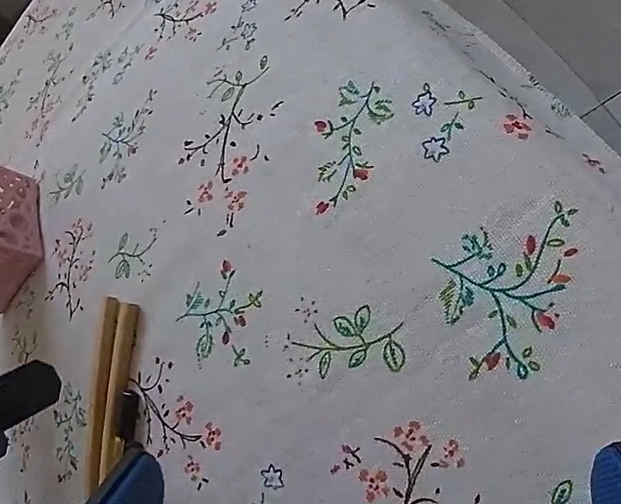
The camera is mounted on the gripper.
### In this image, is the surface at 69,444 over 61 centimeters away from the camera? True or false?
False

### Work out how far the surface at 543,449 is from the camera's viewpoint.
About 13.3 centimeters

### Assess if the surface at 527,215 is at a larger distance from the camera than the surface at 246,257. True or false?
False

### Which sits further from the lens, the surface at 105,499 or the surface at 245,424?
The surface at 245,424

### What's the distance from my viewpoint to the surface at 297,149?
About 20.8 centimeters

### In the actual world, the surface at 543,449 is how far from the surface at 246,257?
About 12.9 centimeters

